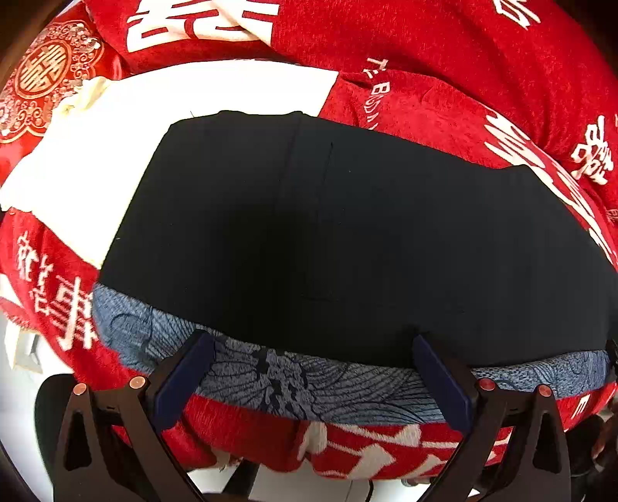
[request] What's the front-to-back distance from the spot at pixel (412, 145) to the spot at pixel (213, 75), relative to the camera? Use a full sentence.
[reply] The offset in depth of the spot at pixel (213, 75) relative to the spot at pixel (412, 145) is 7.7 cm.
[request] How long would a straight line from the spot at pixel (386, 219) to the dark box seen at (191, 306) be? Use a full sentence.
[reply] I'd need a view that shows the dark box, and this one doesn't.
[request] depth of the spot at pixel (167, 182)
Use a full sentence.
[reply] The photo places the spot at pixel (167, 182) at a depth of 12.5 cm.
